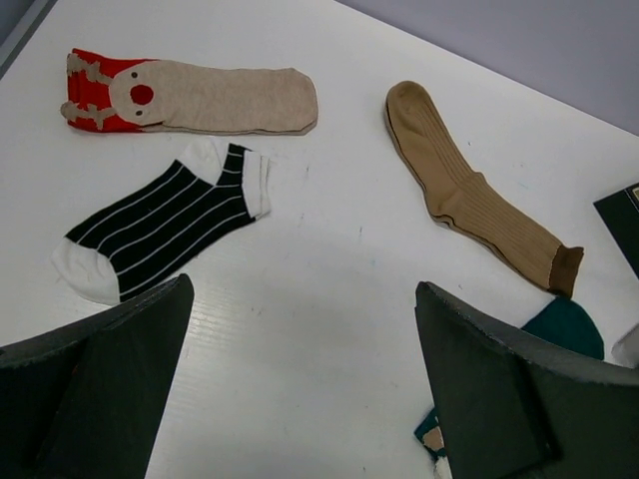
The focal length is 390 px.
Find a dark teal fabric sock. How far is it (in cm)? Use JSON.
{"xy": [562, 323], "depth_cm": 43.9}
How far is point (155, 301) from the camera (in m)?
0.12
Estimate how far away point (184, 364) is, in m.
0.33
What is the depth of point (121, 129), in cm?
36.9
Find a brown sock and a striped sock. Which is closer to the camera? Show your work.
Brown sock: pixel (462, 202), depth: about 45.1 cm
Striped sock: pixel (136, 241), depth: about 33.6 cm
Comparison: 33.6 < 45.1
Answer: striped sock
